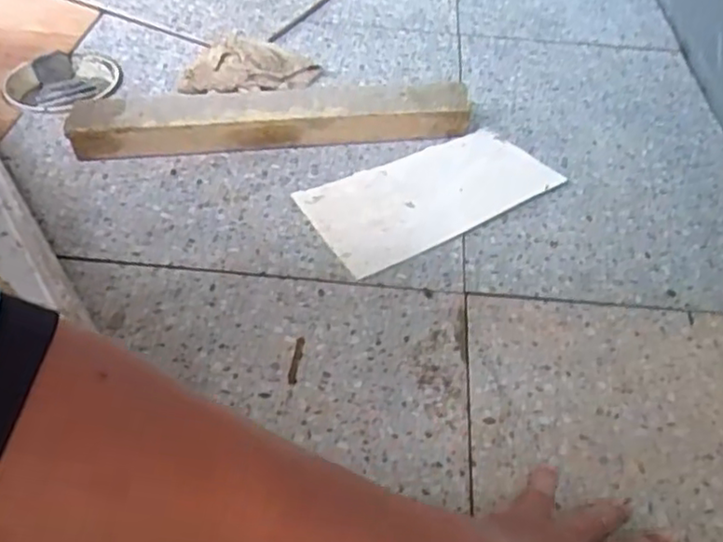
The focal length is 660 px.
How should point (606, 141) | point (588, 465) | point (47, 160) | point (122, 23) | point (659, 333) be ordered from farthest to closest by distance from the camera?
point (122, 23) > point (606, 141) > point (47, 160) > point (659, 333) > point (588, 465)

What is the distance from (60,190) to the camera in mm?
657

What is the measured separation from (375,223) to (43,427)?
0.438m

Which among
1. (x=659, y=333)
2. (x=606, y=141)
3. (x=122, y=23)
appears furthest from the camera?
(x=122, y=23)

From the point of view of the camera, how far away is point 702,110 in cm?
83.5

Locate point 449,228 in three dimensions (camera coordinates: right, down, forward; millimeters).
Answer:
(86, -41, 642)

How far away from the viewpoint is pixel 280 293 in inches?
22.90

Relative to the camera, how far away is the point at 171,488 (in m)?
0.248

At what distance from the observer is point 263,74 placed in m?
0.785

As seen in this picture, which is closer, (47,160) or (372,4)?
(47,160)

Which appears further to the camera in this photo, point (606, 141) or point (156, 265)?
point (606, 141)

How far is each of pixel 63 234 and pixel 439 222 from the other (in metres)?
0.352

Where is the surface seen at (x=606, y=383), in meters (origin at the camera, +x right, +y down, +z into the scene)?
(0.196, 0.090, 0.526)

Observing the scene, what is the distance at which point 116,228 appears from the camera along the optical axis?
0.630 meters

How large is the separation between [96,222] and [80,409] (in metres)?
0.433

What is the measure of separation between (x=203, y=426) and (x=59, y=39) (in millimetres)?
747

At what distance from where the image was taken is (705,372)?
53.6 cm

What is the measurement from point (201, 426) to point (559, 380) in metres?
0.347

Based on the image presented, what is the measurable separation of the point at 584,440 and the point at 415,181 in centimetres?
31.8

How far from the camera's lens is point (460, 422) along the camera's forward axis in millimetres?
500

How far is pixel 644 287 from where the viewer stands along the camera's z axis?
1.979ft

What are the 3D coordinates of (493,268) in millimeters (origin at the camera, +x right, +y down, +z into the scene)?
(123, -2, 613)

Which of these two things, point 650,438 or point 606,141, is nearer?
point 650,438
